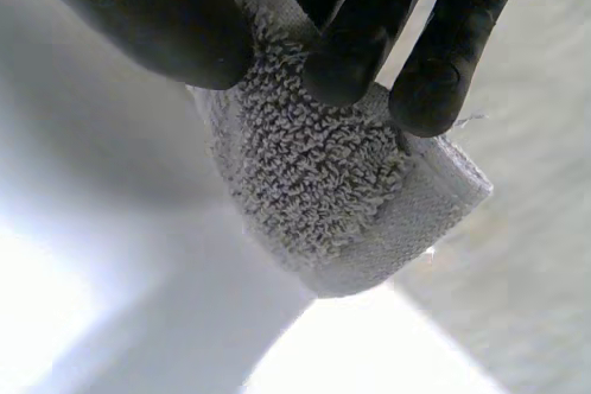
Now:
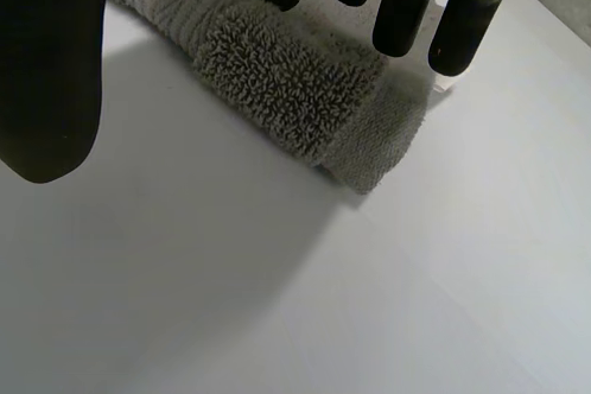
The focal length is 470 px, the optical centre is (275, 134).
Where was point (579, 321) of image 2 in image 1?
out of view
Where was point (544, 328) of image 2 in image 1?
out of view
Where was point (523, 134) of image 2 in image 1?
out of view
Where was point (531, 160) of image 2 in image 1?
out of view
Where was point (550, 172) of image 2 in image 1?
out of view
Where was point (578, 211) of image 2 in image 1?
out of view
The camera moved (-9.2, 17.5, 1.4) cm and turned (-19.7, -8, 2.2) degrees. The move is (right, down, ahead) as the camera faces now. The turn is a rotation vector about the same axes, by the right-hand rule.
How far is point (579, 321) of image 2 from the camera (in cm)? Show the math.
Match in image 1: out of view, so can't triangulate
Estimated depth ≈ 19.5 cm
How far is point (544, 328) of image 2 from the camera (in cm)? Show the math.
Match in image 1: out of view, so can't triangulate
Estimated depth ≈ 18.0 cm
